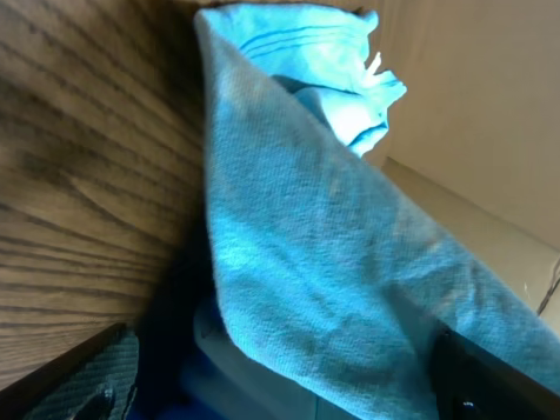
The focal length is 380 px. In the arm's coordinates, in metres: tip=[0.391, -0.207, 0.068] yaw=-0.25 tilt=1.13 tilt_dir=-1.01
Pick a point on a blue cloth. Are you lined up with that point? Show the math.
Blue cloth: pixel (310, 232)
Going straight down, the gripper lands at: (284, 344)
Gap right in the image ≈ 0.024 m
Gap up in the image ≈ 0.015 m
Image right, in the arm's axes = (cos(yaw), sin(yaw)) = (cos(-0.25), sin(-0.25)) = (0.969, -0.247)
Image up, in the arm's axes = (-sin(yaw), cos(yaw)) = (0.247, 0.969)
Move = gap right * image right + gap up * image up = 0.024 * (0.969, -0.247) + 0.015 * (0.247, 0.969) = (0.027, 0.009) m
Target = tip + move = (0.391, -0.207) + (0.027, 0.009) = (0.418, -0.198) m
Length of the move = sqrt(0.027^2 + 0.009^2) = 0.028 m
Lined up (within 0.02 m)? 0.028 >= 0.02, so no
